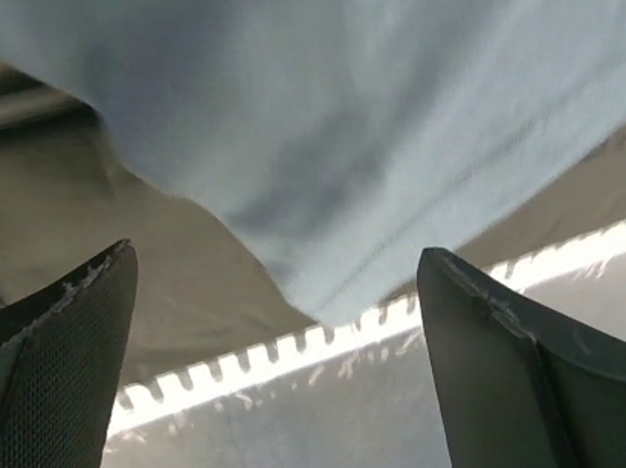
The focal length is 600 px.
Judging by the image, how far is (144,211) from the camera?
0.159 m

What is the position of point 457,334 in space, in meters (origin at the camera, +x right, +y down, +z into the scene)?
(0.029, 0.020, 0.121)

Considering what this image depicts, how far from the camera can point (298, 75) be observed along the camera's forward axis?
0.146 m

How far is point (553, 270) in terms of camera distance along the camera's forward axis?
10.03 inches

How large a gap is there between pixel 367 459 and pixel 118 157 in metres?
0.225

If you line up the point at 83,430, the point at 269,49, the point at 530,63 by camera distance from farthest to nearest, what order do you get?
the point at 530,63, the point at 269,49, the point at 83,430

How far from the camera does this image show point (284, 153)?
0.160 metres

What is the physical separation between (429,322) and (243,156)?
6.3 centimetres

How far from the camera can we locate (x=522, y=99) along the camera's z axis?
7.03 inches

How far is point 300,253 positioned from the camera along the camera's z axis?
188 mm

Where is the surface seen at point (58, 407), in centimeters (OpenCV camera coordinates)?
(-4.2, 2.9, 10.0)

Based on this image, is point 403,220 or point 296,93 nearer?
point 296,93

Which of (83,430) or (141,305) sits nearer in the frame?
(83,430)

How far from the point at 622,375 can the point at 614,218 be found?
0.633 feet

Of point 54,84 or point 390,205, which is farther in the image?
point 390,205

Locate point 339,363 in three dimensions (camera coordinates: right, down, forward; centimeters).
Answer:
(1.0, 5.1, 24.3)

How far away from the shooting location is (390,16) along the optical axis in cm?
14.4

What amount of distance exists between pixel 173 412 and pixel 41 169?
0.387ft

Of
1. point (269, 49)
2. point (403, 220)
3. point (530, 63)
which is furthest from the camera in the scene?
point (403, 220)

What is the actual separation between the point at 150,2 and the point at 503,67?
3.88 inches

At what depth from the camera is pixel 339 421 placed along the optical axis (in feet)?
0.901

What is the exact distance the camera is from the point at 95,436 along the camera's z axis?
12.0 cm

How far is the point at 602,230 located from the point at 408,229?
100 mm
